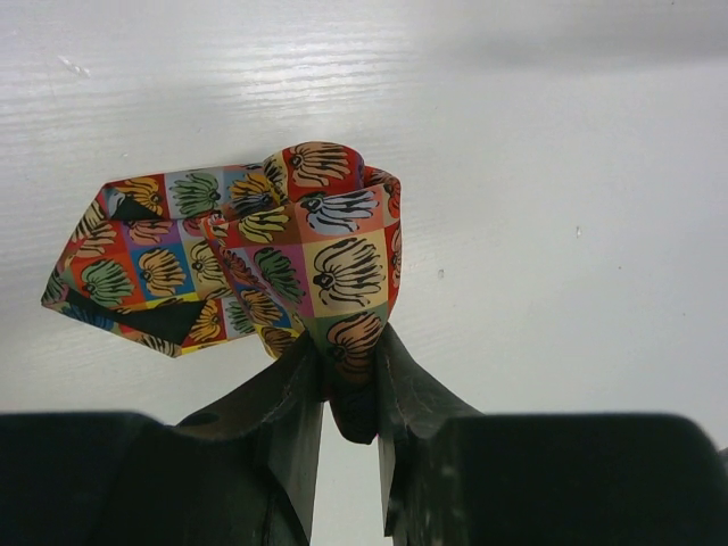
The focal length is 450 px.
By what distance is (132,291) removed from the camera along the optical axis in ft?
0.582

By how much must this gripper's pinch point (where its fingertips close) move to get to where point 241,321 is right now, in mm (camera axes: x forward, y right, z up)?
(53, -51, -1)

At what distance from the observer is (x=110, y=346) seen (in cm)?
18.8

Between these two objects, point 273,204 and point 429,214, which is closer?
point 273,204

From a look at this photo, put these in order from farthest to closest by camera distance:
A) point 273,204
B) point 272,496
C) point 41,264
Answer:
point 41,264 → point 273,204 → point 272,496

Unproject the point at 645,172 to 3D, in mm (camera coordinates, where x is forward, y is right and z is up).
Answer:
(269, 169, 63)

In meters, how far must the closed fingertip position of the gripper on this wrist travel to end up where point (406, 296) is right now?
0.089

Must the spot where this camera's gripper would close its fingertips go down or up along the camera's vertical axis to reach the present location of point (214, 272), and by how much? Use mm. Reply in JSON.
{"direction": "up", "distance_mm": 21}

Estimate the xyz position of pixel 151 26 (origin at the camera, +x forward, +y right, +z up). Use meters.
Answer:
(0.160, -0.077, 0.090)

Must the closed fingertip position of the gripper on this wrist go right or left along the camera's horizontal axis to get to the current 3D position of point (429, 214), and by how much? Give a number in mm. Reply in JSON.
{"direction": "right", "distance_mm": 37}

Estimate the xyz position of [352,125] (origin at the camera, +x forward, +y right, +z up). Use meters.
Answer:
(0.197, -0.006, 0.066)

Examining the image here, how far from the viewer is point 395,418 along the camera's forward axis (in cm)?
7.4

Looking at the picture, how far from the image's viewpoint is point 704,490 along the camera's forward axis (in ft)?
0.099

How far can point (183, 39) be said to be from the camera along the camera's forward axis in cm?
16.5

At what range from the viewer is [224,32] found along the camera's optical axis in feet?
0.554

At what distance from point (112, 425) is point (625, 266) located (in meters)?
0.315

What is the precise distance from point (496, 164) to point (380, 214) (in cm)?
13.9

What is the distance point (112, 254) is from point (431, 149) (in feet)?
0.476

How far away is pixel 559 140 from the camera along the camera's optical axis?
9.42 inches

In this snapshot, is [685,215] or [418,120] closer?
[418,120]

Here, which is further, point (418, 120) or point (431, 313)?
point (431, 313)

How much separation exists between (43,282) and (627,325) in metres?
0.334

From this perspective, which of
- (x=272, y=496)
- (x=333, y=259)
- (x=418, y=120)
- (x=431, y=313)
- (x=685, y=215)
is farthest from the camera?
(x=685, y=215)

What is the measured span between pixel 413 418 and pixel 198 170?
5.70 inches

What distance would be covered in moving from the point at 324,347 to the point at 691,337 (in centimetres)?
33.8

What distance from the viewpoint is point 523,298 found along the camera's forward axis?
264 millimetres

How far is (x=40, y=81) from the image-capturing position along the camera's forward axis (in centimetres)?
15.4
